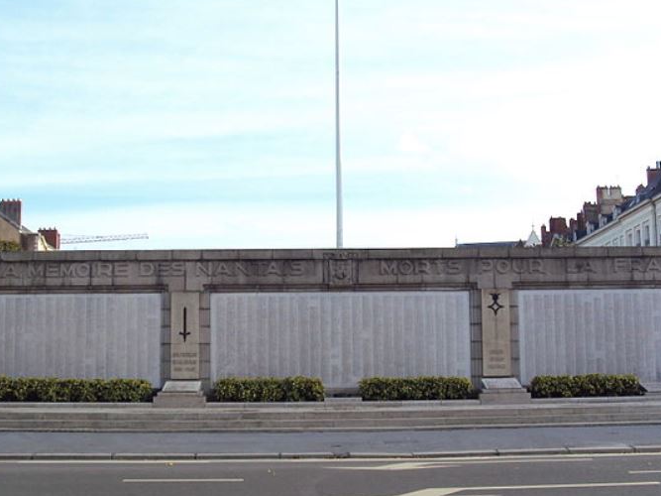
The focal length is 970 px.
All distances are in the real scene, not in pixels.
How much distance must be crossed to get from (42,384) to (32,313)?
7.72 ft

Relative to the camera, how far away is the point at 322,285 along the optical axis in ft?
95.2

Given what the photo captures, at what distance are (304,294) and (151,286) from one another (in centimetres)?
457

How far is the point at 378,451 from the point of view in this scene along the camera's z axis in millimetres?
19502

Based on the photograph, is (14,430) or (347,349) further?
(347,349)

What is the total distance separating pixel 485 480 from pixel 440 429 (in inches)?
338

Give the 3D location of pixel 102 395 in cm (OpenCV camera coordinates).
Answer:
(-651, 420, 2777)

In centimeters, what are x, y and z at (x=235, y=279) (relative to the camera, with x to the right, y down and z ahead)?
(-284, 93, 2891)

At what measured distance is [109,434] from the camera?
2314 cm

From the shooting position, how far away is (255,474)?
16.2 metres

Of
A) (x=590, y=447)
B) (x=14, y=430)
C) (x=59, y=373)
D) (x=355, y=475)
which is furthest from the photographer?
(x=59, y=373)

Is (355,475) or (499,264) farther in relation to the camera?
(499,264)

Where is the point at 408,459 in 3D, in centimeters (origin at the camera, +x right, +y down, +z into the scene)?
(152, 410, 1878)

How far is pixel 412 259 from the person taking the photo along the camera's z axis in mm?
29172

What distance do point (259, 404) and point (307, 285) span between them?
4019 mm

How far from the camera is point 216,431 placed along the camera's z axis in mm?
23809

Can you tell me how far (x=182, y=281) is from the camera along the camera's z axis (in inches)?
1135

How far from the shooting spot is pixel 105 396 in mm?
27774

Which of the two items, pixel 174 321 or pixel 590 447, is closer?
pixel 590 447

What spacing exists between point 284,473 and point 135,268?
1391 cm

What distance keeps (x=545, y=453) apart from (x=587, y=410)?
6734mm

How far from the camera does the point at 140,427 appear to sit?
79.1ft

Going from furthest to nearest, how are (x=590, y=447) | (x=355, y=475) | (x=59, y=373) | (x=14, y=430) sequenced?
(x=59, y=373)
(x=14, y=430)
(x=590, y=447)
(x=355, y=475)
